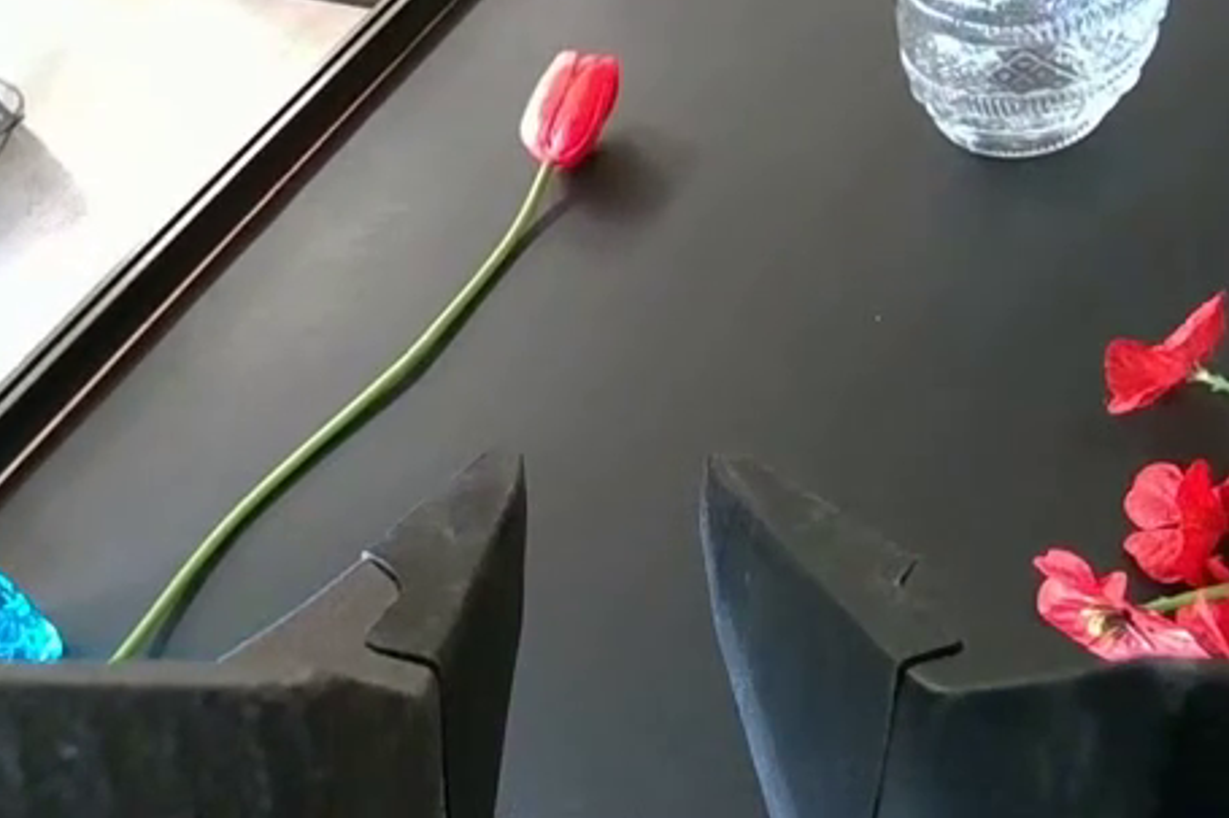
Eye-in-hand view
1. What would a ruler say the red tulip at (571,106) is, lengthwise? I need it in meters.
Looks like 0.045 m.
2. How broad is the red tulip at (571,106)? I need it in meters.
Approximately 0.030 m.
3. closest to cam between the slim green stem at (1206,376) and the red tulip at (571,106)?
The slim green stem is closest.
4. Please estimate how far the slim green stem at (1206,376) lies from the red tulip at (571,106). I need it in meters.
Around 0.222 m.
